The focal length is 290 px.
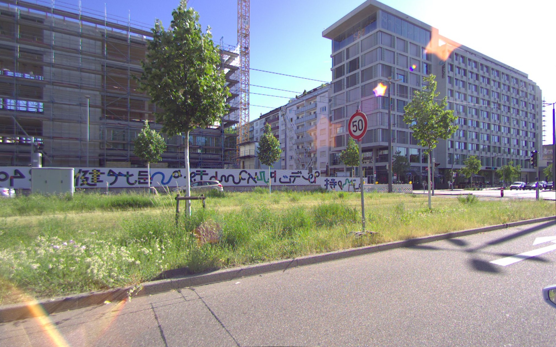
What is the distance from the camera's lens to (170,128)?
268 inches

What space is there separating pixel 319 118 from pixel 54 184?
67.0m

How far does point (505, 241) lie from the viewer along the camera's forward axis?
669 centimetres

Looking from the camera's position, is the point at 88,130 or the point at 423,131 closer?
the point at 423,131

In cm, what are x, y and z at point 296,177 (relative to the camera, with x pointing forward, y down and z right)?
(3895, 32, 224)

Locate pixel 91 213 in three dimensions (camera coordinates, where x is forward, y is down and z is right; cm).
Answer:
(1179, 150, -781)

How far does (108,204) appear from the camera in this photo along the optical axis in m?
13.9

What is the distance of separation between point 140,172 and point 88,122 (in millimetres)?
10428

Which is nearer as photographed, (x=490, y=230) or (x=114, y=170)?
(x=490, y=230)

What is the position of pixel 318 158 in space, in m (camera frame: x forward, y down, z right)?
(79.04, -4.49, 10.52)

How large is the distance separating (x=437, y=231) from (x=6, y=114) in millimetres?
41468

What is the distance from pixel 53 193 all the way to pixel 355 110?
69.7ft

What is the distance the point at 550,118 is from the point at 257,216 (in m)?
53.7

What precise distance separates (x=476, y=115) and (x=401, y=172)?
3429 centimetres

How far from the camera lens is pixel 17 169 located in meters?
26.8

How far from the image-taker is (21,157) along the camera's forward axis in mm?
32106

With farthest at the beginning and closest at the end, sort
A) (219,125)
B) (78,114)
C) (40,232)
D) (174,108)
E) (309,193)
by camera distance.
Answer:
(219,125), (78,114), (309,193), (40,232), (174,108)

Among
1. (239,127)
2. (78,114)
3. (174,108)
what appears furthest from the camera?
(239,127)

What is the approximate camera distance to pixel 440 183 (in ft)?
185

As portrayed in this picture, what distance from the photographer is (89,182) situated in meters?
29.5

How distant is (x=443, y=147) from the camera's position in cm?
6389

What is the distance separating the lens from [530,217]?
9918 millimetres

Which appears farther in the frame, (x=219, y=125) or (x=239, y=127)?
(x=239, y=127)
